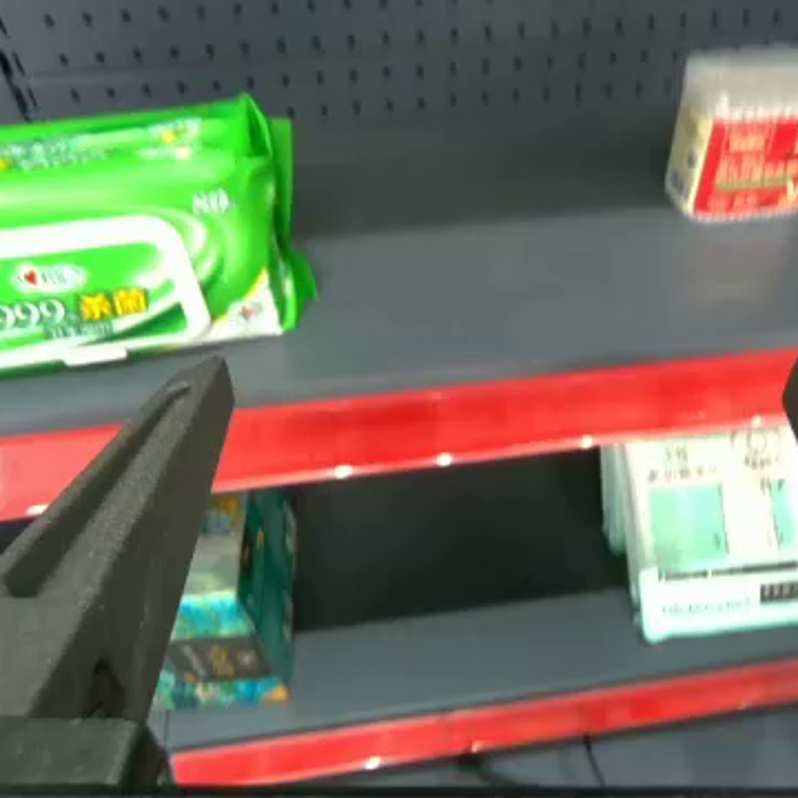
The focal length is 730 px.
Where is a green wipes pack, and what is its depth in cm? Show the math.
Pixel: (72, 242)
Edges: (20, 126), (45, 366)
Span in pixels = √((45 − 20)² + (366 − 126)²) = 241 px
Actual span ≈ 11.4 cm
Depth = focal length × actual span ÷ span in pixels = 730 × 11.4 ÷ 241 = 34.5 cm
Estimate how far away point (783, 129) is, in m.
0.415
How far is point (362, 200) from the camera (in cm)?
49.0
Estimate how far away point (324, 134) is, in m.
0.569
